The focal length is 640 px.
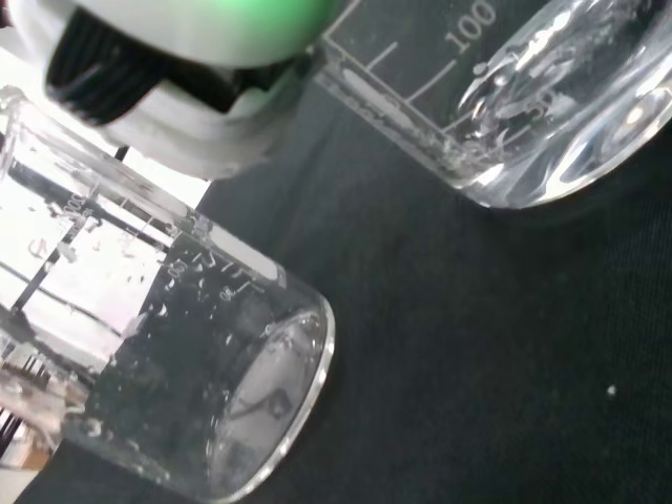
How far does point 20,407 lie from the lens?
0.140m

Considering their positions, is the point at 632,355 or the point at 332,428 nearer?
the point at 632,355

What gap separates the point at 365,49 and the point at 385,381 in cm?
6.7

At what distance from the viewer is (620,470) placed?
8.0 centimetres

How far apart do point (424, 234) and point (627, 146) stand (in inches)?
2.25

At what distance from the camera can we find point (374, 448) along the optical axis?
12.5 centimetres

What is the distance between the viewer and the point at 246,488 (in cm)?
15.5

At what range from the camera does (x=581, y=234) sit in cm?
11.2

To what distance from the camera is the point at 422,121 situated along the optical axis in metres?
0.123

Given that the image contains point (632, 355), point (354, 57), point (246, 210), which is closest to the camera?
point (632, 355)

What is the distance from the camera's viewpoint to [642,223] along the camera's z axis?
10.1cm

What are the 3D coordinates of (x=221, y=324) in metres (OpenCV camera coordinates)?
(-0.028, 0.017, 0.150)

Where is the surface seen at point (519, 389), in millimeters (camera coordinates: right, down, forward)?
(29, 22, 102)

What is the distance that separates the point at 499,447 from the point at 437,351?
30 millimetres

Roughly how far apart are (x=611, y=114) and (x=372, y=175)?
0.110 metres

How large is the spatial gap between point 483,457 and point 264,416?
2.55 inches

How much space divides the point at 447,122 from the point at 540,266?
0.032 m

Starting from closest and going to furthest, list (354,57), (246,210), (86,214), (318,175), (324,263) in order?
(354,57), (86,214), (324,263), (318,175), (246,210)

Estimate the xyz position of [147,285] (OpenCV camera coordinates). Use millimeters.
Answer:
(-43, 7, 143)

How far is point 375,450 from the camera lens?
0.125m

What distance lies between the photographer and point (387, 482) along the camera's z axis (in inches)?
4.57

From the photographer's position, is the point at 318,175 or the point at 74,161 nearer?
the point at 74,161

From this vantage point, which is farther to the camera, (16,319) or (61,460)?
(61,460)
